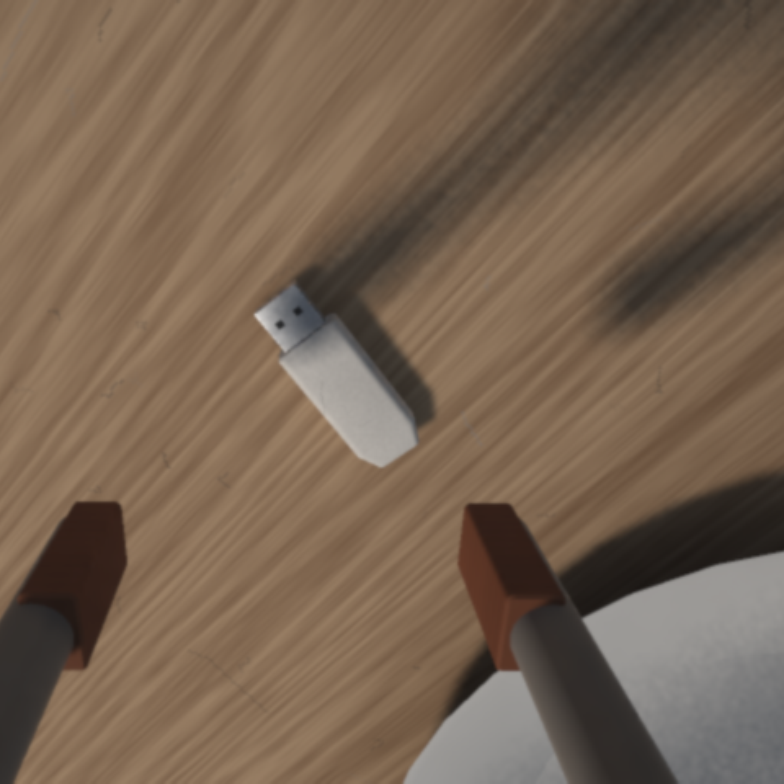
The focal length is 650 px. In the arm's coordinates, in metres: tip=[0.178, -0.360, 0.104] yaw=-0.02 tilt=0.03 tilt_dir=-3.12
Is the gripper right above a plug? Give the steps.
Plug: pixel (338, 378)
Going straight down, the gripper lands at: (300, 417)
Error right in the picture ≈ 0.009 m
Error up in the picture ≈ 0.014 m
Picture right, in the arm's axes = (cos(yaw), sin(yaw)) = (cos(-0.02), sin(-0.02)) = (1.000, -0.020)
Picture up, in the arm's axes = (-sin(yaw), cos(yaw)) = (0.020, 1.000)
Move = error right × picture right + error up × picture up = 0.009 × (1.000, -0.020) + 0.014 × (0.020, 1.000) = (0.009, 0.014) m
New position = tip + move = (0.178, -0.360) + (0.009, 0.014) = (0.187, -0.346) m
Length of the move = √(0.009² + 0.014²) = 0.017 m
Lined up (within 0.02 m)? 0.017 < 0.02, so yes
